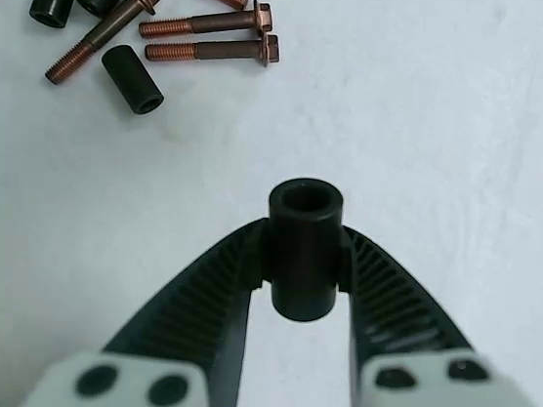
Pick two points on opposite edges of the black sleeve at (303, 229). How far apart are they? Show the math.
Actual size: about 4.4 cm
Edge pixels: (301, 179), (308, 321)
Size in pixels = sqrt((308 - 301)^2 + (321 - 179)^2) = 142 px
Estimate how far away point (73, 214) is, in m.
0.234
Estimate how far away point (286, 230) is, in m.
0.121
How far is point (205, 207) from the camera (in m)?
0.243
